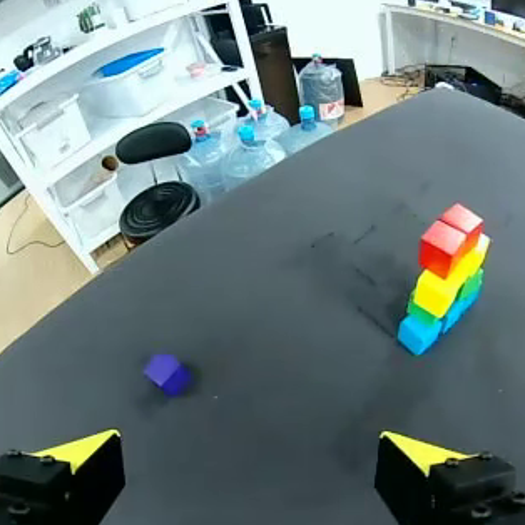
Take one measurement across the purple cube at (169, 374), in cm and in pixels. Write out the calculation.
True span: about 4.7 cm
Opposite edges: (152, 357), (185, 390)
Apparent span = sqrt((185 - 152)^2 + (390 - 357)^2) = 47 px
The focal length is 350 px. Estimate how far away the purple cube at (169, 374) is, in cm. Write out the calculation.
Depth = focal length * true span / apparent span = 350 * 4.7 / 47 = 35.0 cm
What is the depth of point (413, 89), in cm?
215.5
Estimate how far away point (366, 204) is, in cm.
44.8
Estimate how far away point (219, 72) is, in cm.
139.5
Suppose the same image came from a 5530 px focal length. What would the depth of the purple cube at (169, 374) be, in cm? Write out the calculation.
Depth = focal length * true span / apparent span = 5530 * 4.7 / 47 = 553.0 cm
